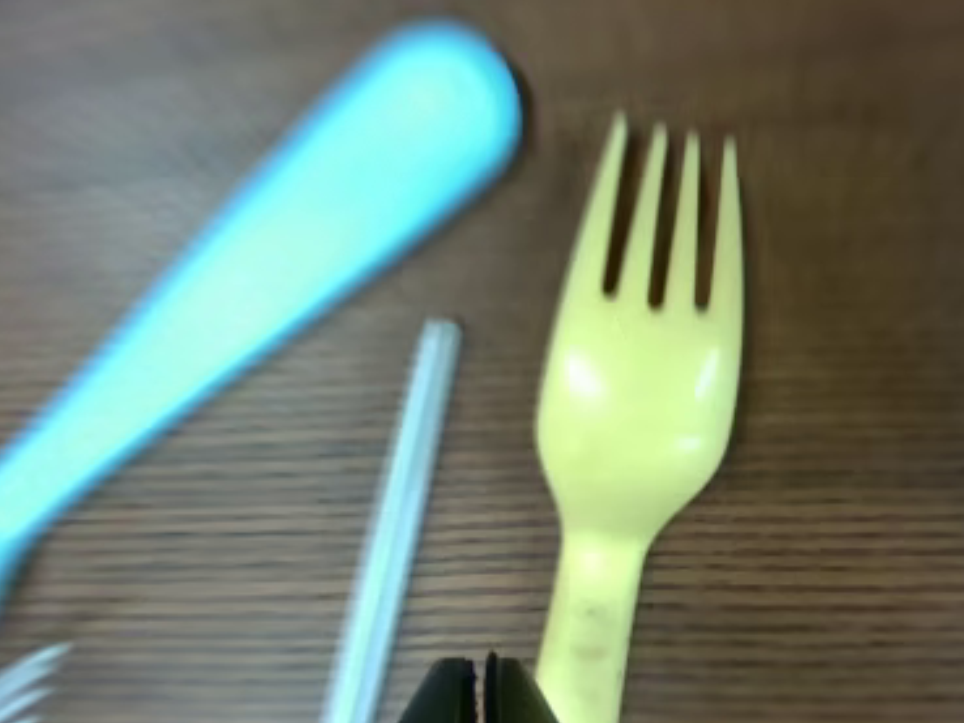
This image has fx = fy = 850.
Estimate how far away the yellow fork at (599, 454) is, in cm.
11.7
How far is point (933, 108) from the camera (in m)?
0.114
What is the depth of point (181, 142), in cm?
12.5
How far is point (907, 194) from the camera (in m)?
0.116
